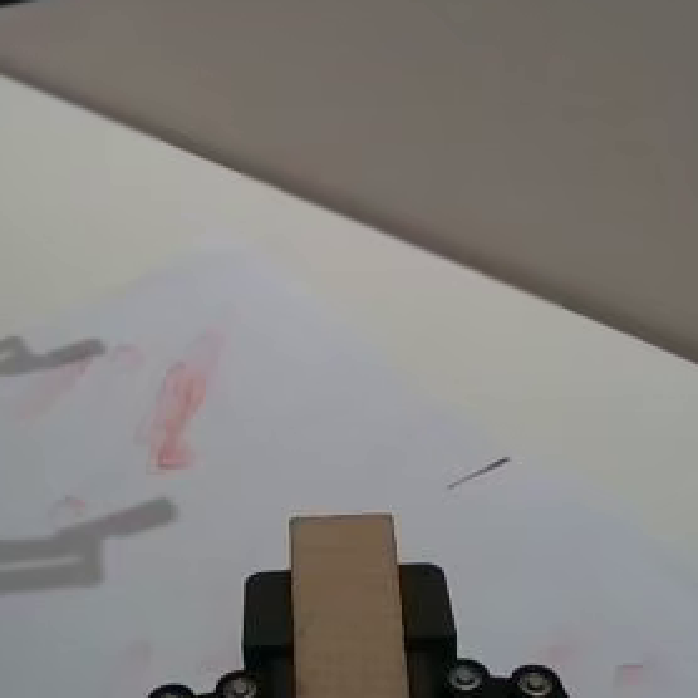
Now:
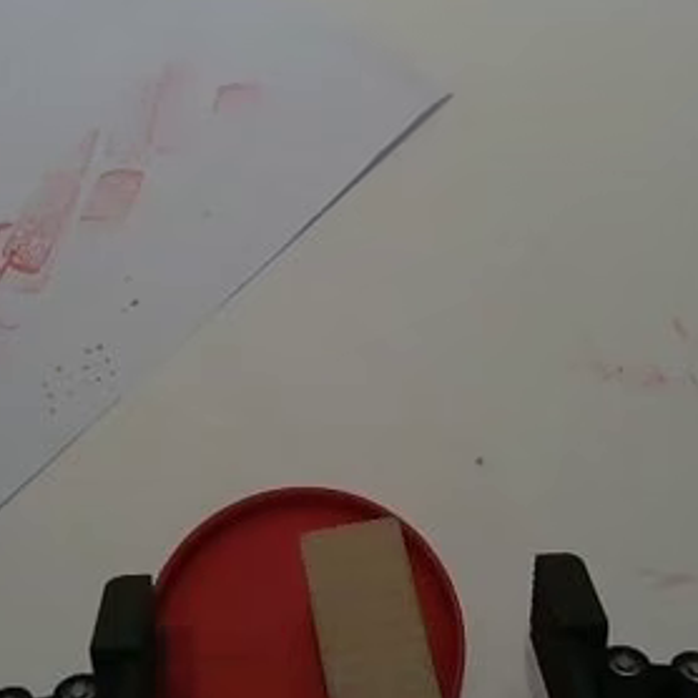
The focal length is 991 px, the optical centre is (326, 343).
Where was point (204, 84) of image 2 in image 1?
[598, 657]
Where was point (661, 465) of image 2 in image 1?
out of view
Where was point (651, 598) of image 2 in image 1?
out of view
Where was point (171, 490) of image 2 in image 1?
out of view
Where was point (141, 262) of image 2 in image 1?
out of view
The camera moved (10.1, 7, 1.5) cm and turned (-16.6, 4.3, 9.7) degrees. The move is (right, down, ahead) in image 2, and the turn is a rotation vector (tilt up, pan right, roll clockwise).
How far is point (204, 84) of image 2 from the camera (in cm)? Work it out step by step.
Same point in image 1: (598, 657)
Lens distortion: small
With the camera's turn undone = (598, 657) rotated by (16.6, -4.3, -9.7) degrees = (533, 318)
Disparity in x = 533 − 204 = 329 px
Pixels from centre = 533 − 326 = 207 px
Depth = (focal length × move right − pixels from centre × move ahead) ÷ disparity = (991 × 10.1 − 207 × 1.5) ÷ 329 = (10009.1 − 310.5) ÷ 329 = 9698.6 ÷ 329 = 29.5 cm
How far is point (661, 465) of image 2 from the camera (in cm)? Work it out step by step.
Same point in image 1: out of view, so can't triangulate
Depth ≈ 22.6 cm
